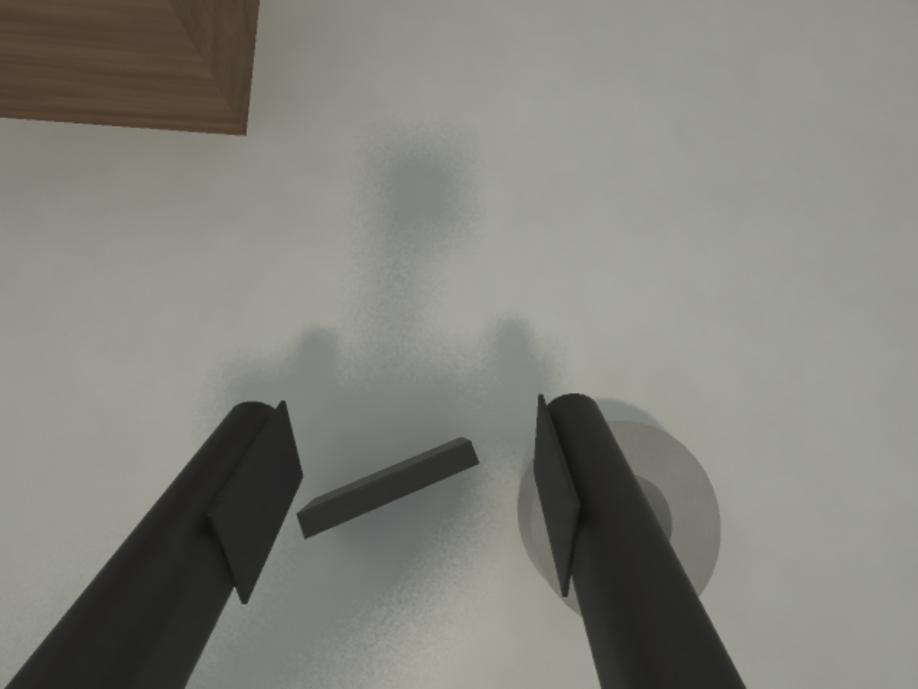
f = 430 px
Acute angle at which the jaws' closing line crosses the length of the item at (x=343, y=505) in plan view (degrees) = 21
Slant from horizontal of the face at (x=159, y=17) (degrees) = 90
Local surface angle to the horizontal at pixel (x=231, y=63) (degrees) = 90
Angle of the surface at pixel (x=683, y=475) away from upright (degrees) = 90
